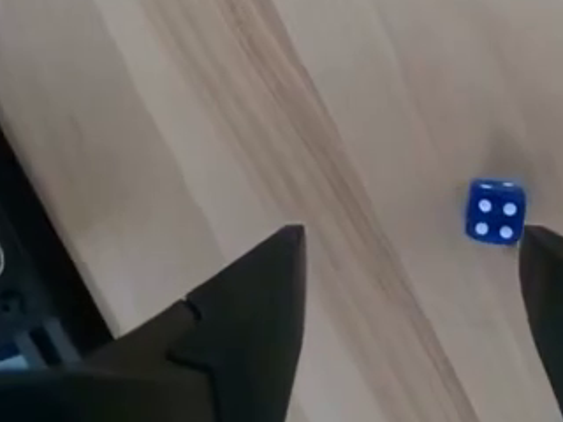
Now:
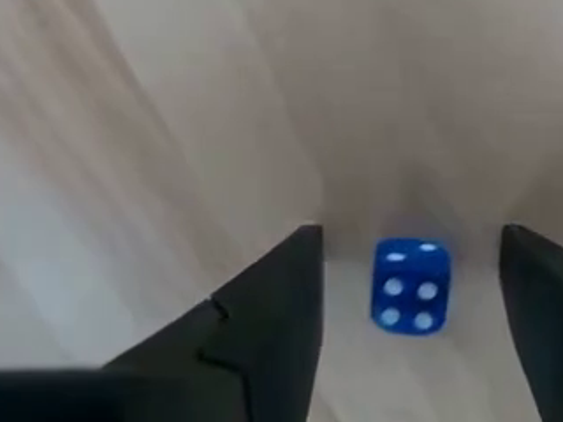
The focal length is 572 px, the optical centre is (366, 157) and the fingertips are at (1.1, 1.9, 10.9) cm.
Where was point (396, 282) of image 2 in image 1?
[487, 202]
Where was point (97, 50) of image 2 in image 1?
[277, 44]
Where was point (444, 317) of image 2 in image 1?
[521, 230]
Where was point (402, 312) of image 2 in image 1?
[490, 225]
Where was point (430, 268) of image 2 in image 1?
[510, 196]
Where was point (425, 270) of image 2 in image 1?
[508, 197]
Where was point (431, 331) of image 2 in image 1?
[512, 240]
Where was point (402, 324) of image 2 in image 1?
[490, 234]
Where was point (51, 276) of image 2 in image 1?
[230, 214]
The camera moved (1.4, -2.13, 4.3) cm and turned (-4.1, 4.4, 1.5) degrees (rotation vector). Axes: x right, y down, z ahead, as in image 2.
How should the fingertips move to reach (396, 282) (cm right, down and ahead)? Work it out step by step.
In image 1: (487, 202)
Lens distortion: small
Corrected for the turn = (487, 202) rotated by (4.1, -4.4, -1.5) degrees = (442, 158)
Shift in y = 158 − 282 = -124 px
Pixels from centre = 158 − 157 = 1 px
Depth = (focal length × move down − pixels from centre × move ahead) ÷ shift = (572 × (-2.13) − 1 × 4.3) ÷ (-124) = (-1218.36 − 4.3) ÷ (-124) = -1222.66 ÷ (-124) = 9.9 cm
Right of the camera = (x − centre x) × depth ÷ focal length = (396 − 366) × 9.9 ÷ 572 = 0.5 cm
Down from the camera = (y − centre y) × depth ÷ focal length = (282 − 157) × 9.9 ÷ 572 = 2.2 cm
Offset = (right, down, depth) − fingertips = (0.5, 2.2, 9.9) − (1.1, 1.9, 10.9) = (-0.6, 0.3, -1.0) cm
Between the fingers? yes
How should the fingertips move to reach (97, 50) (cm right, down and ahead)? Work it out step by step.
In image 1: (277, 44)
Lens distortion: small
Corrected for the turn = (277, 44) rotated by (4.1, -4.4, -1.5) degrees = (226, 2)
Shift in x = 226 − 97 = 129 px
Pixels from centre = 226 − 366 = -140 px
Depth = (focal length × move right − pixels from centre × move ahead) ÷ shift = (572 × 1.4 − (-140) × 4.3) ÷ 129 = (800.8 − (-602)) ÷ 129 = 1402.8 ÷ 129 = 10.9 cm
Right of the camera = (x − centre x) × depth ÷ focal length = (97 − 366) × 10.9 ÷ 572 = -5.1 cm
Down from the camera = (y − centre y) × depth ÷ focal length = (50 − 157) × 10.9 ÷ 572 = -2.0 cm
Offset = (right, down, depth) − fingertips = (-5.1, -2.0, 10.9) − (1.1, 1.9, 10.9) = (-6.2, -3.9, 0.0) cm
Between the fingers? no
